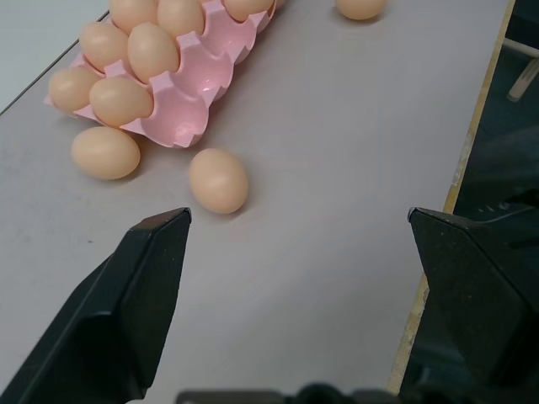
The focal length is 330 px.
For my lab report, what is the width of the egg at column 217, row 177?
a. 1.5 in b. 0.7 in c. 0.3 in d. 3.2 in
a
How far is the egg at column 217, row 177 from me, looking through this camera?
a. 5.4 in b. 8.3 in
b
